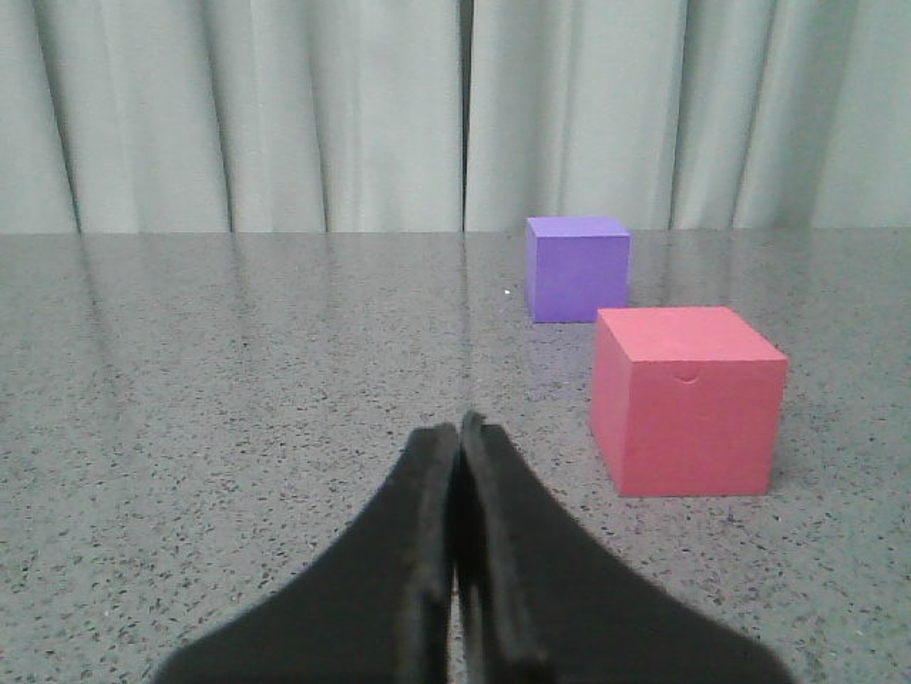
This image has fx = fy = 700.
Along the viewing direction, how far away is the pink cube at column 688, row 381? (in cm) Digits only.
26.6
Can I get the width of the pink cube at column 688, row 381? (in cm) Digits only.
7.9
